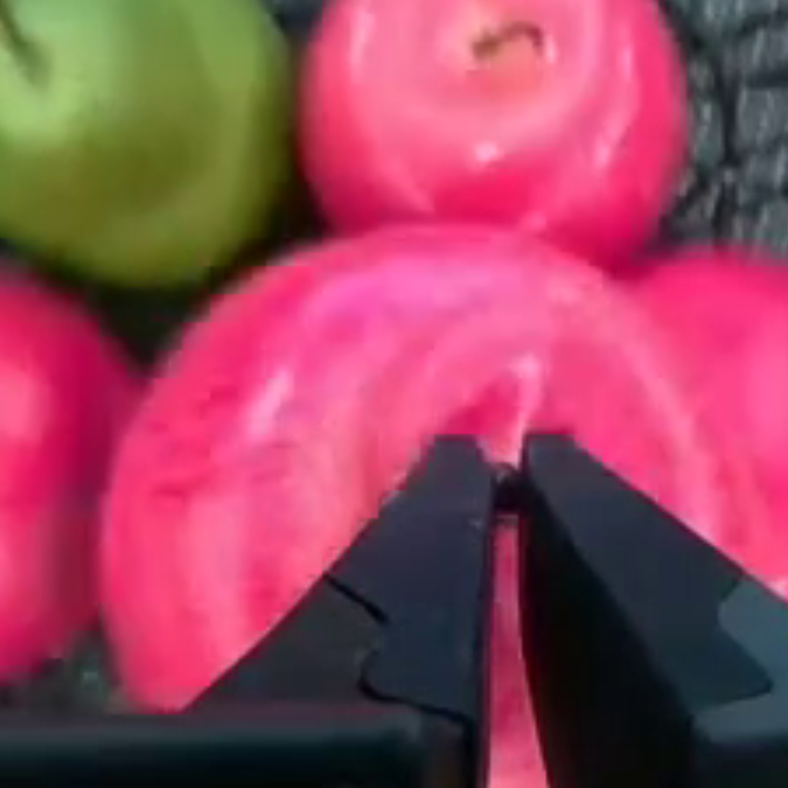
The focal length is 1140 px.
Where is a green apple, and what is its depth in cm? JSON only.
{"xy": [103, 99], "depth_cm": 19.6}
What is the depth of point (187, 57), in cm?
21.3
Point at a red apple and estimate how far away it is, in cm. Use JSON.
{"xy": [492, 75], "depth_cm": 21.0}
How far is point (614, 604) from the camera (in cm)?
7.2
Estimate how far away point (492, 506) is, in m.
0.089
